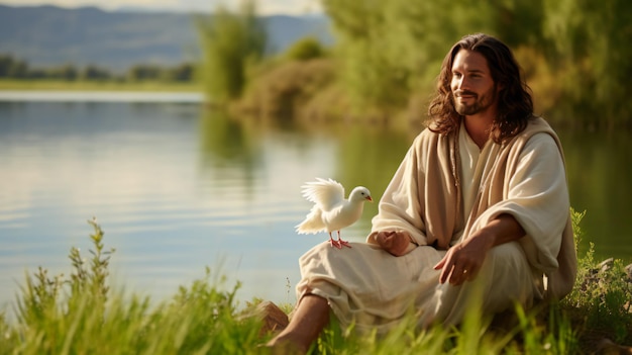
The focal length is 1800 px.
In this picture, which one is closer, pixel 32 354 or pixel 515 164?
pixel 32 354

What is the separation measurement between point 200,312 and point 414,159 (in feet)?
6.89

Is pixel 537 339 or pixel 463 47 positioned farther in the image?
pixel 463 47

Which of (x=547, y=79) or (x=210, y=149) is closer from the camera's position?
(x=210, y=149)

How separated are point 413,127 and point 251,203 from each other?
29.4 metres

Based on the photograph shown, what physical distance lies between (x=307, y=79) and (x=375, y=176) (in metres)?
45.1

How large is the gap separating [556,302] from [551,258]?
482mm

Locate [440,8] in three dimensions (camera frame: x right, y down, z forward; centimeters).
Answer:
(325, -440, 4688)

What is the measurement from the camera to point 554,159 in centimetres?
711

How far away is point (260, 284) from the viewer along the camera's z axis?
1152 centimetres

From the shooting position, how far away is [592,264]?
967cm

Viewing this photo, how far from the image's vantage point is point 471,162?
7630mm

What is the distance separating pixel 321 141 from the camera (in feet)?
136

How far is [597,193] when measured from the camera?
21438 millimetres

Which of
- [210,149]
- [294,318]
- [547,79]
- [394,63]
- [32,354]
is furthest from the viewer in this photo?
[394,63]

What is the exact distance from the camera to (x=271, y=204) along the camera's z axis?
66.6ft

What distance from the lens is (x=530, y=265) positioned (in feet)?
23.3

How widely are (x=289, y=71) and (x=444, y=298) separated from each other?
64.5 metres

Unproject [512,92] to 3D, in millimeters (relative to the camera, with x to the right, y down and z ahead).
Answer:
(811, -350, 7421)

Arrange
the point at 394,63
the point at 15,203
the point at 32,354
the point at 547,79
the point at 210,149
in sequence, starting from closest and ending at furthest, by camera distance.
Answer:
the point at 32,354, the point at 15,203, the point at 210,149, the point at 547,79, the point at 394,63

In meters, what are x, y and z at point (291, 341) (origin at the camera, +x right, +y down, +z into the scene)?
(-0.09, 0.60, 6.54)

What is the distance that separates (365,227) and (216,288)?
9.69m

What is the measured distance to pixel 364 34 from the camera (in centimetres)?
6221
